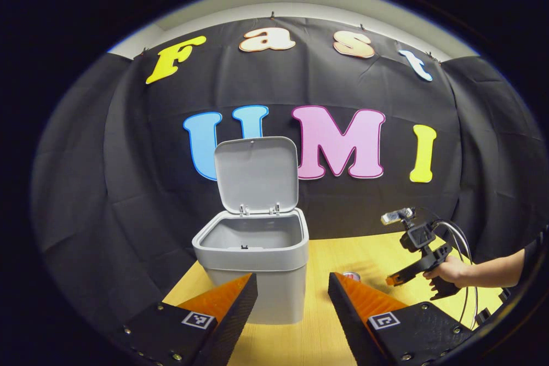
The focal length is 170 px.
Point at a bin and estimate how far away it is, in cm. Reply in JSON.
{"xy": [252, 263], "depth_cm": 25.0}
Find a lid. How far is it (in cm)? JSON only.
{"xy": [256, 172], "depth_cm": 40.0}
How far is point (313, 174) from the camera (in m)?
0.650
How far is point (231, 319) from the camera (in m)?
0.075
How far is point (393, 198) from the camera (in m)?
0.689
